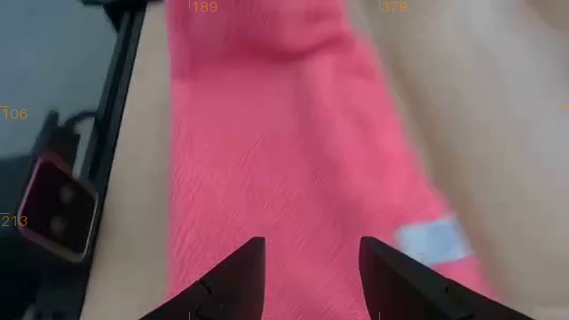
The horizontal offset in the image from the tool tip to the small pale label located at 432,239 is 6.2 centimeters to the right.
